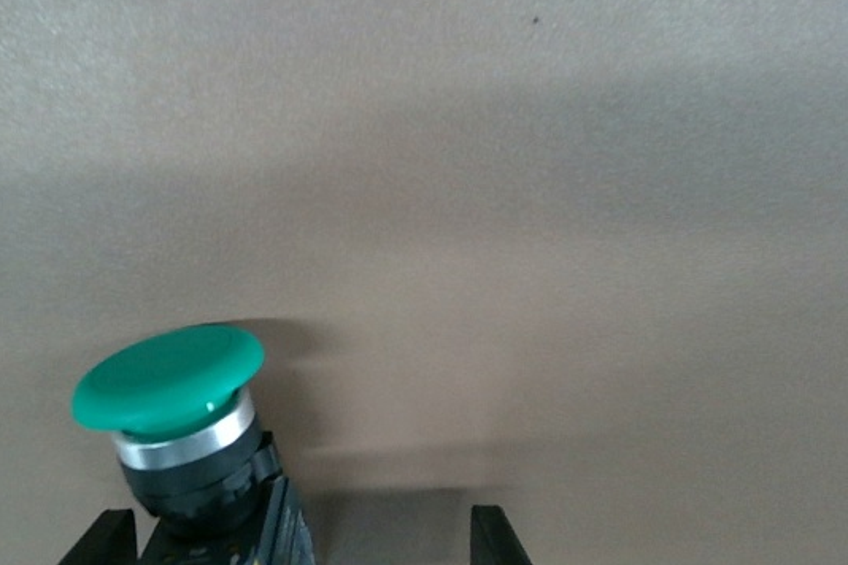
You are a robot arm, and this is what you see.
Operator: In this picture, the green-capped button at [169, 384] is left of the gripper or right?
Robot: left
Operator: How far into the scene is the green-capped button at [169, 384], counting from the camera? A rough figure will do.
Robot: 121 mm
